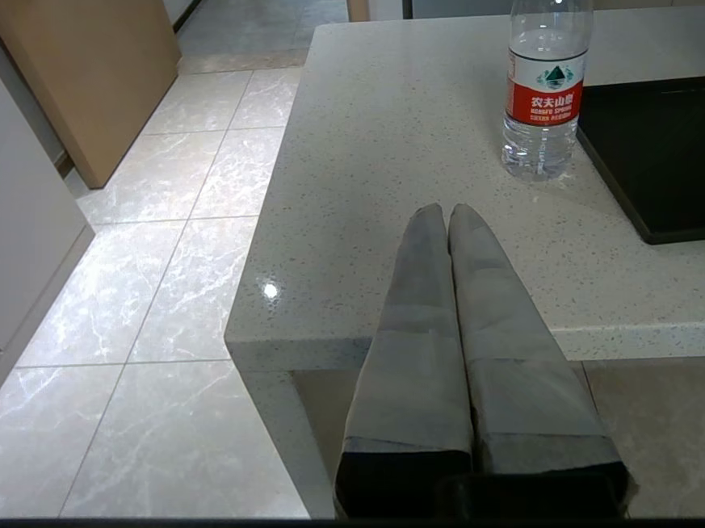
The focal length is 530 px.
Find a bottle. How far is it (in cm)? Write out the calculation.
Location: (552, 7)
Edges: (510, 64), (584, 68)
Size in pixels = sqrt((584 - 510)^2 + (68 - 64)^2) = 74 px
True size: about 6.0 cm
Distance = focal length * true size / size in pixels = 530 * 6.0 / 74 = 43.0 cm
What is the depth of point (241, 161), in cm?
228.6
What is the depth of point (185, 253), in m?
1.83
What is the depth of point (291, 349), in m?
0.38
